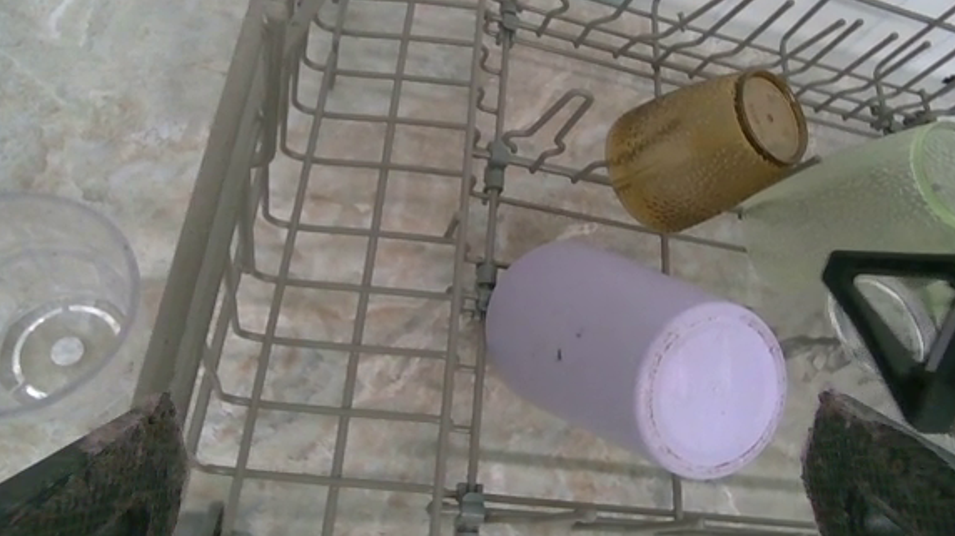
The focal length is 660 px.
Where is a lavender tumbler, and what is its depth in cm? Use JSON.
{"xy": [630, 356], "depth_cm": 22.0}
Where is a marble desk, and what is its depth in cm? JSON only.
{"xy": [89, 5], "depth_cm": 38.5}
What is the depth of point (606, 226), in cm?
42.3
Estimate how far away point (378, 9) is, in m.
0.44
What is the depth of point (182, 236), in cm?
18.3
